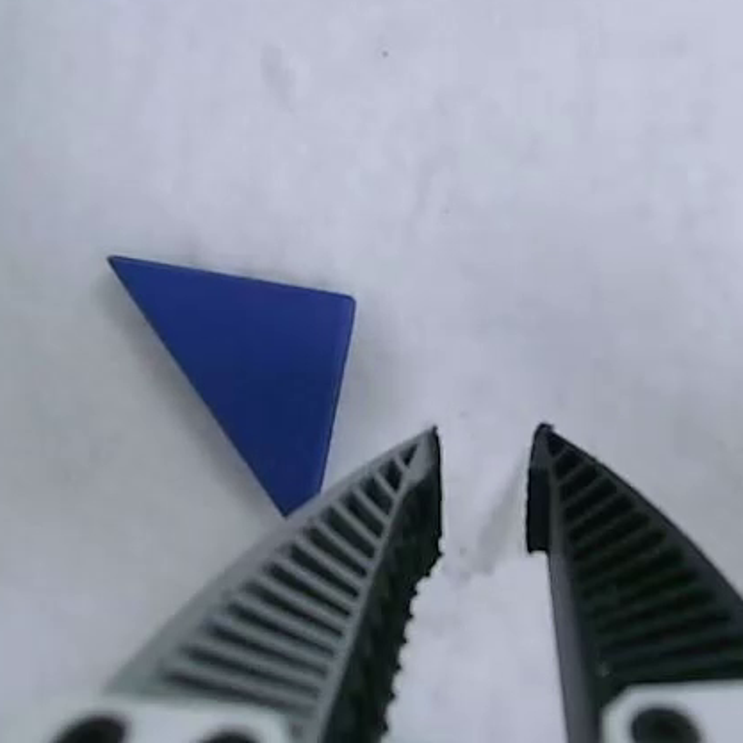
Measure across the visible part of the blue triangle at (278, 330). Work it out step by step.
True size ≈ 3.1 cm
Opposite edges: (195, 388), (334, 292)
Size in pixels = √((334 − 195)² + (388 − 292)²) = 169 px
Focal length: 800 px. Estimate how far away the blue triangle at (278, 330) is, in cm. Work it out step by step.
Depth = focal length × true size ÷ size in pixels = 800 × 3.1 ÷ 169 = 14.7 cm
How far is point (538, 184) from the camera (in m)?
0.159
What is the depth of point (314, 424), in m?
0.147
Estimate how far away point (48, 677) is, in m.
0.150
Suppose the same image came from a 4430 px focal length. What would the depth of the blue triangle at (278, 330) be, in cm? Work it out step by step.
Depth = focal length × true size ÷ size in pixels = 4430 × 3.1 ÷ 169 = 81.3 cm
